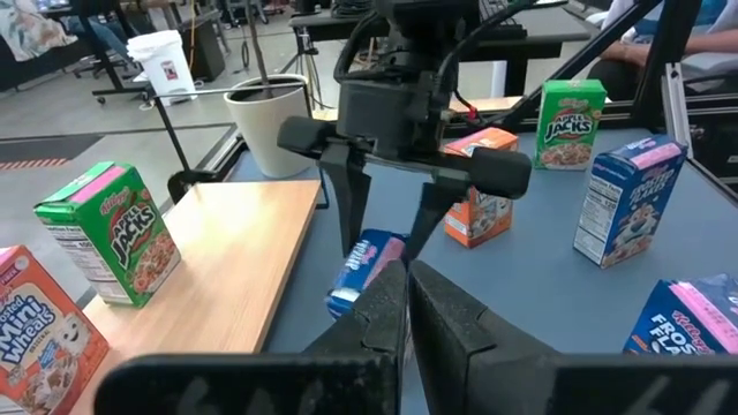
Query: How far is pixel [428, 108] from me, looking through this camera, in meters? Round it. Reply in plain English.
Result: Pixel [428, 108] lies at roughly 0.21 meters from the camera.
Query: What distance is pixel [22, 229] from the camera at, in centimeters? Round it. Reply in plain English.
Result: From the lens, pixel [22, 229] is about 204 centimeters away.
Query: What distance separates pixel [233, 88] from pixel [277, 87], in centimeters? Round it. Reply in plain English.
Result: Measured in 3D, the distance from pixel [233, 88] to pixel [277, 87] is 7 centimeters.
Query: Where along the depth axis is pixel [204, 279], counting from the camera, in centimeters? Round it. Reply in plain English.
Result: The range from the camera to pixel [204, 279] is 38 centimeters.
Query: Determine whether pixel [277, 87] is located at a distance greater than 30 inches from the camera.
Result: No
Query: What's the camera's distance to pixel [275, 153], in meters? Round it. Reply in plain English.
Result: Measured from the camera, pixel [275, 153] is 0.59 meters away.
